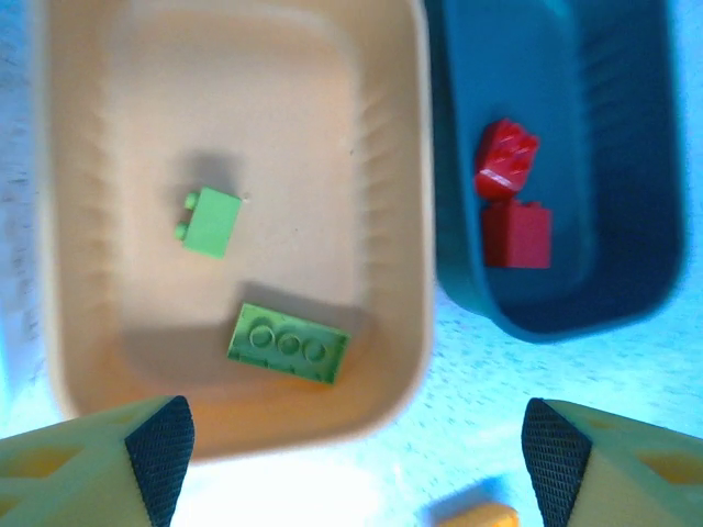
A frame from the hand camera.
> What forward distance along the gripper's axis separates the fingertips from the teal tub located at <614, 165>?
23.7 centimetres.
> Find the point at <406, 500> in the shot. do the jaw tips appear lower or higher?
Higher.
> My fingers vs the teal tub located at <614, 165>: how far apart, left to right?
Right: 18.2 centimetres.
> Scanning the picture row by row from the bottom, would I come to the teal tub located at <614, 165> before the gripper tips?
No.
